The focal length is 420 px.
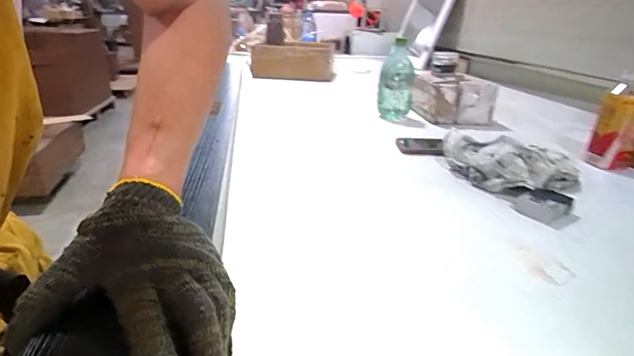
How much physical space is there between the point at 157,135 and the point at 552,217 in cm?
52.2

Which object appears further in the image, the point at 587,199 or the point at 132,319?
the point at 587,199

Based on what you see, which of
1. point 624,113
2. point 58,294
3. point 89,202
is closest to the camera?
point 58,294

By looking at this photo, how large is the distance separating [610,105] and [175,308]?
2.692ft

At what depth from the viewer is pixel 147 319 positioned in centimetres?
23.4

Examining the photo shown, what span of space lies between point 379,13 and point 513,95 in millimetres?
1215

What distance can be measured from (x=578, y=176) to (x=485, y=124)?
354 mm

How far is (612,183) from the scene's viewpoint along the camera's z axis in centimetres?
72.2

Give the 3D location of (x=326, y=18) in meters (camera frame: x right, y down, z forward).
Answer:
(0.058, -1.061, 2.751)

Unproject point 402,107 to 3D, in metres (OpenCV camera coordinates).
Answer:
(0.219, -0.183, 1.084)

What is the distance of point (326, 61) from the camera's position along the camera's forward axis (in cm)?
158.7

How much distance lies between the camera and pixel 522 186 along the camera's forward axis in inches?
24.99

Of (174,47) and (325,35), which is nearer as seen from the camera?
(174,47)

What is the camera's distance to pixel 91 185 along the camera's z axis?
2504 millimetres

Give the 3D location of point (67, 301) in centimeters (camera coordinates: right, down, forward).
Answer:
(-15.9, 7.8, 26.1)

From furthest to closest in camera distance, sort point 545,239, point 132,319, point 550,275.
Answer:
1. point 545,239
2. point 550,275
3. point 132,319

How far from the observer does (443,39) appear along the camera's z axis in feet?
6.649

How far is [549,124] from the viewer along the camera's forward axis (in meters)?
1.107

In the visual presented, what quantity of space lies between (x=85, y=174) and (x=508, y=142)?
98.09 inches

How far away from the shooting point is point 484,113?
1.053 meters

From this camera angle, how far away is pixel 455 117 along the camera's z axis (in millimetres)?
1059

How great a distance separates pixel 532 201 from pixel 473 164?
12.5 centimetres

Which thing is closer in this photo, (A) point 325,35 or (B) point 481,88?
(B) point 481,88
